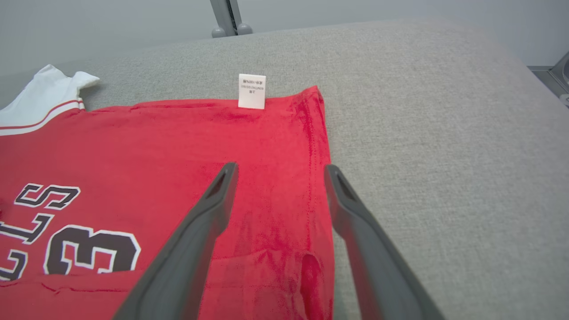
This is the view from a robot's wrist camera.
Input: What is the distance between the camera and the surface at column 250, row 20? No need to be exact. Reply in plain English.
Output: Maybe 22 in.
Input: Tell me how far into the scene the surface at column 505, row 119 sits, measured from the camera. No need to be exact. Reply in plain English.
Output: The camera is 8 in from the surface at column 505, row 119.
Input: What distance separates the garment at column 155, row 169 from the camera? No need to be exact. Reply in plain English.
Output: The depth is 7 in.
